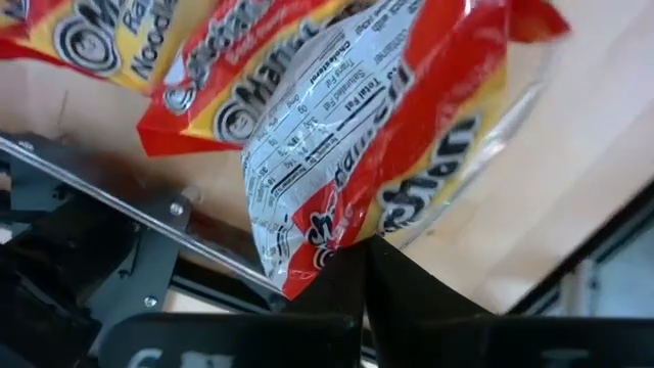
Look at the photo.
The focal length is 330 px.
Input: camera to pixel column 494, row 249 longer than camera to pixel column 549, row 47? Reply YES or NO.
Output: YES
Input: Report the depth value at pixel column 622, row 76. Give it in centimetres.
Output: 20.5 cm
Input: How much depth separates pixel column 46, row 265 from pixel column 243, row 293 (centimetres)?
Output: 11.9 cm
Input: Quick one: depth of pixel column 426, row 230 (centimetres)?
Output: 26.6 cm
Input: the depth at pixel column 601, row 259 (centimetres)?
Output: 26.8 cm
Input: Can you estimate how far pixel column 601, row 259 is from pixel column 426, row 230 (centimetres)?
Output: 14.6 cm
